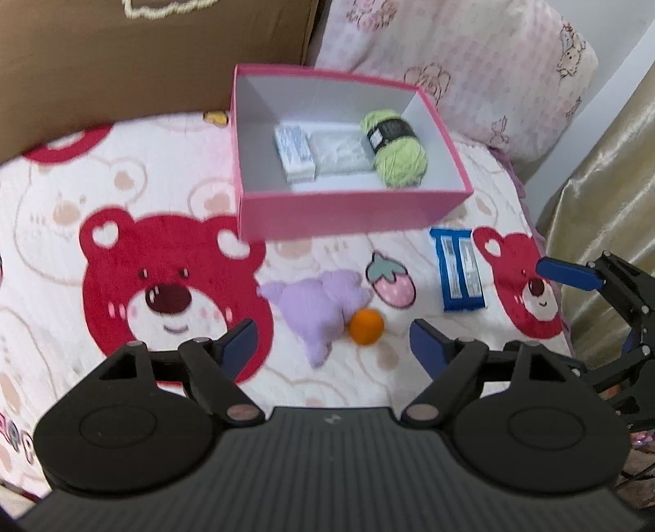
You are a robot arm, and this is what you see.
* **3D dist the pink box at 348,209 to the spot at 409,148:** 15.5 centimetres.
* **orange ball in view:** Yes.
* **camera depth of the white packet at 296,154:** 40.7 centimetres.
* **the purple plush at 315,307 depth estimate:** 32.7 centimetres.
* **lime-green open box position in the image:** Not in this picture.
